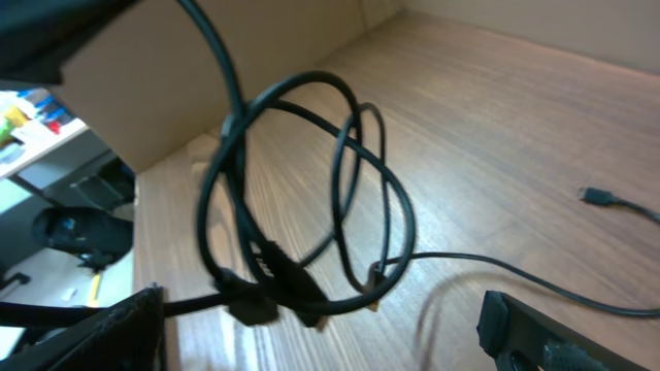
Question: Depth-wise, point 441,313 or point 397,128: which comes first?
Answer: point 441,313

Question: distance point 625,75 and point 397,128
No need to be exact.
Answer: ~31 cm

Question: I want to know how far point 19,206 is from the camera. No need to be exact.
Answer: ~204 cm

Question: What's the camera depth reading for point 625,75? No need to be exact.
Answer: ~45 cm

Question: How far does the camera sit from point 171,212? No need to be exact.
Answer: ~64 cm

Question: Tell me if point 393,212 is beyond 70 cm from the camera. Reply YES or NO.
Answer: NO

Question: How much distance separates the camera from point 599,126? No need to be exact.
Answer: ~41 cm

Question: How far is point 441,313 away from point 19,206? No need to be exact.
Answer: ~263 cm

